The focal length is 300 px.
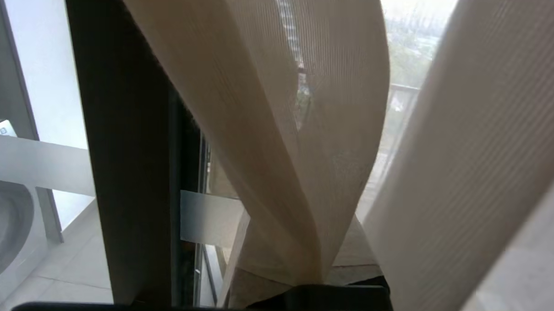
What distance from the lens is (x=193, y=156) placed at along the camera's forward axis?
0.32 metres

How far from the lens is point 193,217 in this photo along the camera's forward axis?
33.5 cm

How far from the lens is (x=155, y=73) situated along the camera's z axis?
0.810 feet

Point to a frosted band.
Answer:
[211, 218]

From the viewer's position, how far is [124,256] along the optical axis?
0.34 meters

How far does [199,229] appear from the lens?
0.34 metres
